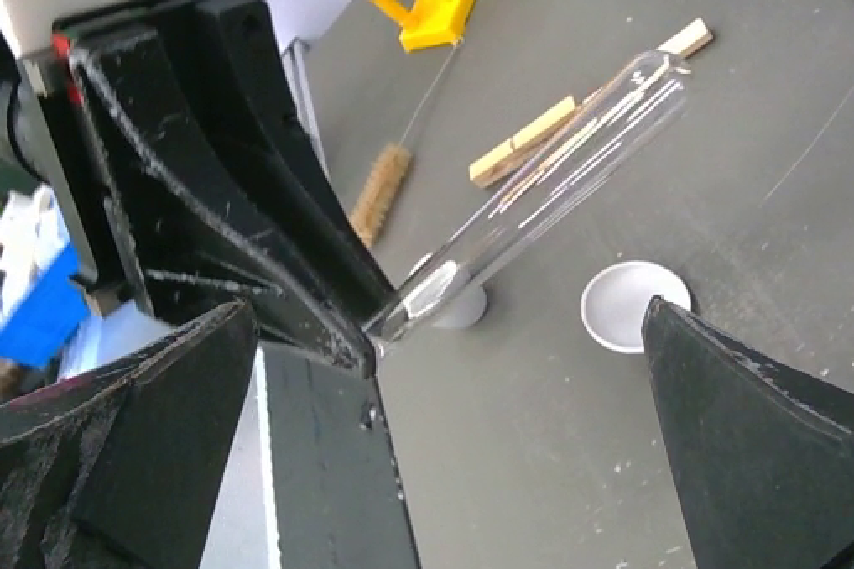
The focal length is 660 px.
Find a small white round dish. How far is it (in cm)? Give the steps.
Pixel: (618, 297)
Edge pixels: (592, 337), (668, 269)
Size in pixels = √((668 − 592)² + (337 − 269)²) = 102 px
Real size ≈ 5.2 cm
Distance from the camera = focal length × real size ÷ size in pixels = 660 × 5.2 ÷ 102 = 33.6 cm
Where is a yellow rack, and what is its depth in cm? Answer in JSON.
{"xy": [435, 20], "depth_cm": 58.5}
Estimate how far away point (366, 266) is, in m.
0.216
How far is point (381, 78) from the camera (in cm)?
64.2
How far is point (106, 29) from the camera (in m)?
0.178
